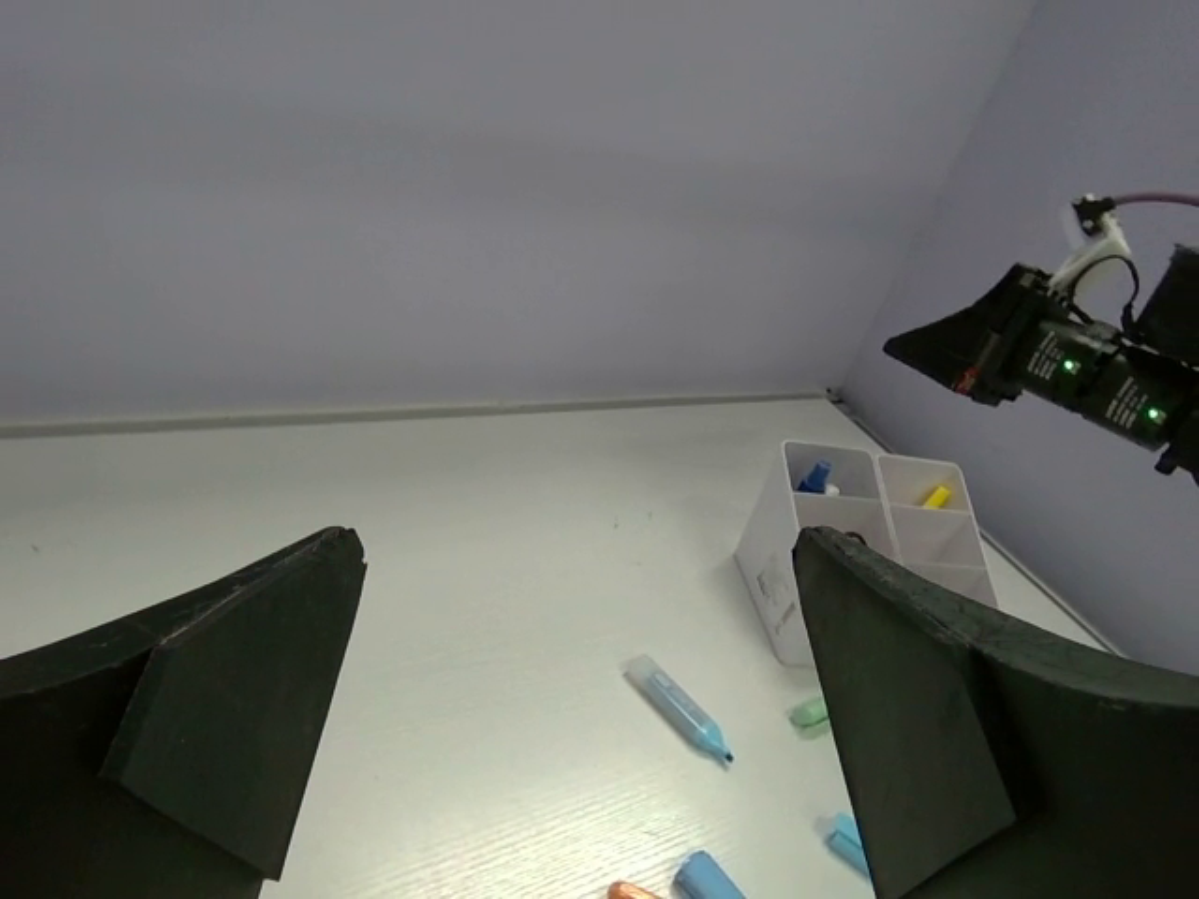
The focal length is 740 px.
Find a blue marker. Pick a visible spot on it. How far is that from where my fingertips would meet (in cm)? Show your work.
Where the fingertips would meet: pixel (575, 540), depth ≈ 14.9 cm
Blue marker: pixel (688, 720), depth ≈ 53.6 cm
Forward = object depth - fingertip depth = 53.6 - 14.9 = 38.7 cm
Right of the fingertips ≈ 6.7 cm
Down from the fingertips ≈ 17.4 cm
Distance = √(forward² + right² + down²) = √(38.7² + 6.7² + 17.4²) = 43.0 cm
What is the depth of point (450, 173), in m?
0.668
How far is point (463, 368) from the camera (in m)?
0.803
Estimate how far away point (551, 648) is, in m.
0.569
